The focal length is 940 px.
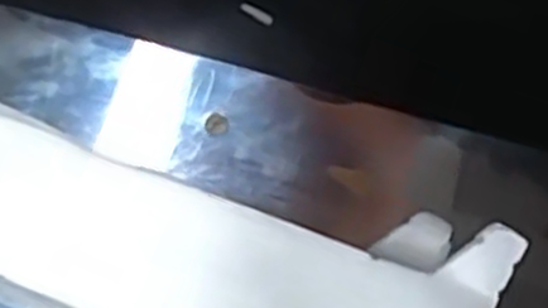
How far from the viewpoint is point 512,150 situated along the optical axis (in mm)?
488

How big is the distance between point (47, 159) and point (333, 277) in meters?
0.086

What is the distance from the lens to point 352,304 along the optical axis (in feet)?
0.789

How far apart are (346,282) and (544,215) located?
261 millimetres

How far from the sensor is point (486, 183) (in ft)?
1.609

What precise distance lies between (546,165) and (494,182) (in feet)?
0.090

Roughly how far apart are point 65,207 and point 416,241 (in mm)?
96

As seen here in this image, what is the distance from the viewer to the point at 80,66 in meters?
0.307

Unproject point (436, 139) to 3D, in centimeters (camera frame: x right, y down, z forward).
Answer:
(8.7, -0.8, 50.2)

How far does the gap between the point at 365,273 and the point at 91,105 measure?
0.371ft

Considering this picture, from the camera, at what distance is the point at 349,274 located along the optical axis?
0.800 feet

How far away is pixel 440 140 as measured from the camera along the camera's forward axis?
0.502 metres

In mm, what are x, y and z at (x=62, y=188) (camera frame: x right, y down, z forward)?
(-59, 10, 259)

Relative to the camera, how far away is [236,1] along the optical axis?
0.450m

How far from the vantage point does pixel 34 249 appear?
25.6 cm

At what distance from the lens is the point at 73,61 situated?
0.307 meters

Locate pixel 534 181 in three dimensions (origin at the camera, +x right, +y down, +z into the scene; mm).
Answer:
(134, 14, 481)
